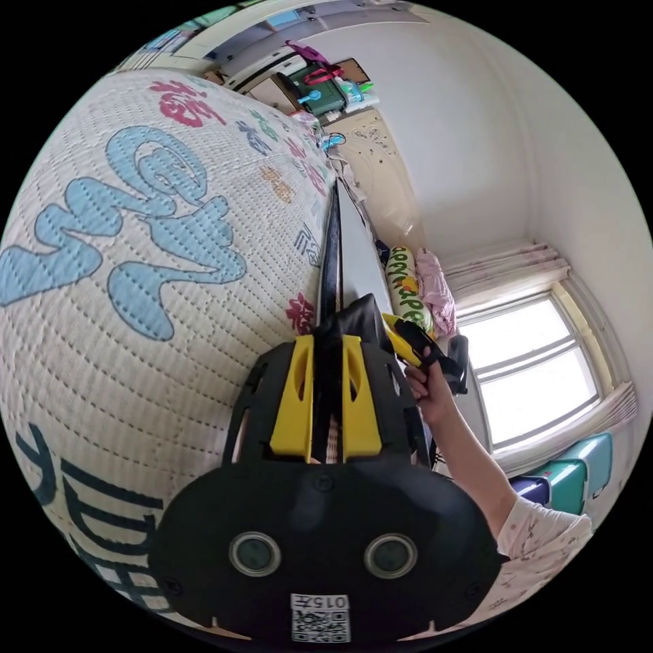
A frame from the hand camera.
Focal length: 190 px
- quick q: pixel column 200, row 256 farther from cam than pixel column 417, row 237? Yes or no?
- No
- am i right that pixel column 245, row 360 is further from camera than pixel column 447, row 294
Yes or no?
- No
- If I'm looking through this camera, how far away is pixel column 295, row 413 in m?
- 0.073m
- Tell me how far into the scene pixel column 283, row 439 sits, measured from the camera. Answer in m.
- 0.063m
